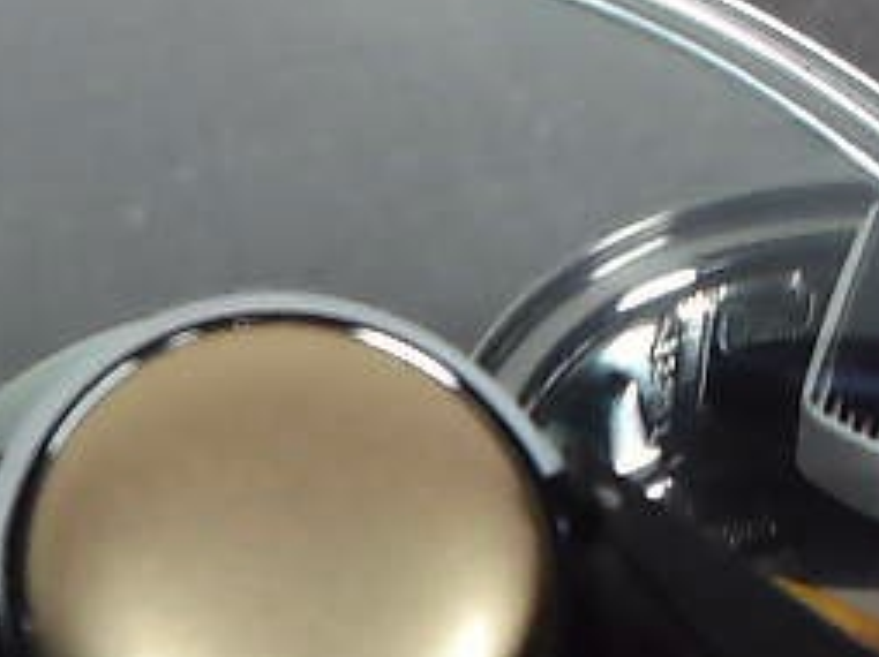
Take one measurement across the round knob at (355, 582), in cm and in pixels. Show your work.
Physical size ≈ 3.6 cm
Edges: (19, 582), (551, 582)
Apparent size = 551 - 19 = 532 px
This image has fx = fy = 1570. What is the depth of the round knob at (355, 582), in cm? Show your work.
Distance = focal length × physical size / apparent size = 1570 × 3.6 / 532 = 10.6 cm
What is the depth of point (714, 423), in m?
0.180
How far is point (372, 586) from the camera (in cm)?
10.4
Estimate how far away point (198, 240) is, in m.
0.187
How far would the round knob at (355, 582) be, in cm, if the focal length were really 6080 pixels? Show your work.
Distance = focal length × physical size / apparent size = 6080 × 3.6 / 532 = 41.1 cm
